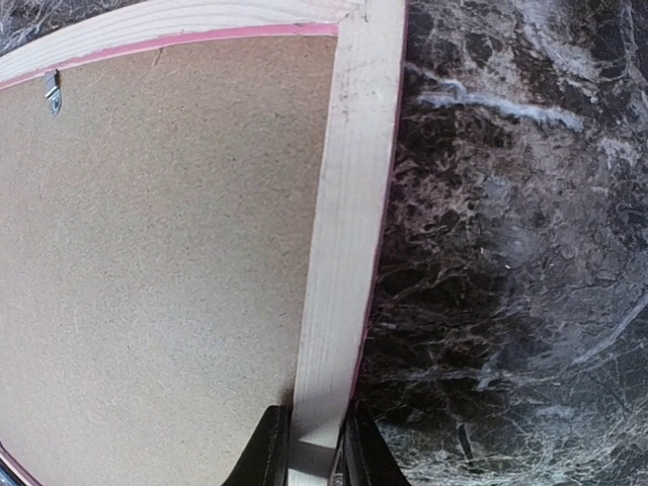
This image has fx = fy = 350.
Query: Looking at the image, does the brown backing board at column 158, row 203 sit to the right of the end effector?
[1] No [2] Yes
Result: [1] No
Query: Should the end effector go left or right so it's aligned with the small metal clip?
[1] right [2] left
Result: [2] left
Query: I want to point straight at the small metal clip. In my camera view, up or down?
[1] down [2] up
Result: [2] up
